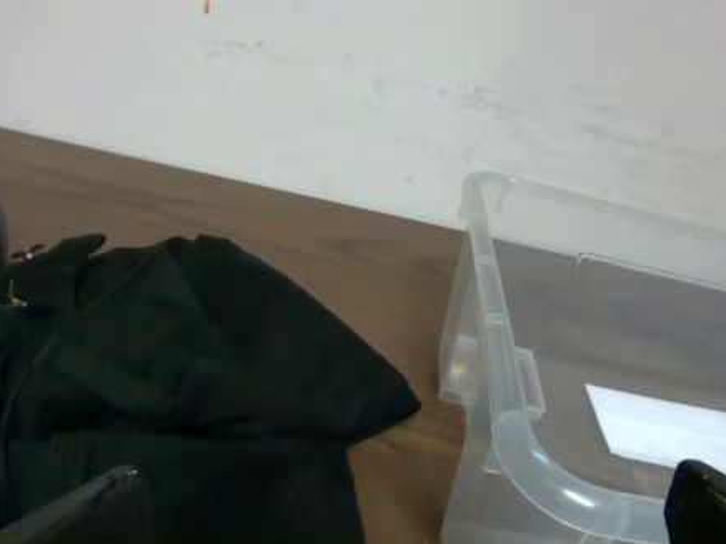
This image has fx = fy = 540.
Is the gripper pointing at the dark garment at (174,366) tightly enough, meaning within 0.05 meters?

No

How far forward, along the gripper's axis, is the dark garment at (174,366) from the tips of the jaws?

5.2 inches

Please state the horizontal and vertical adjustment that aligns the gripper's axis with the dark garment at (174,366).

3.9 inches to the left / 2.4 inches down

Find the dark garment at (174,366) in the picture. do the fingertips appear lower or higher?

Lower

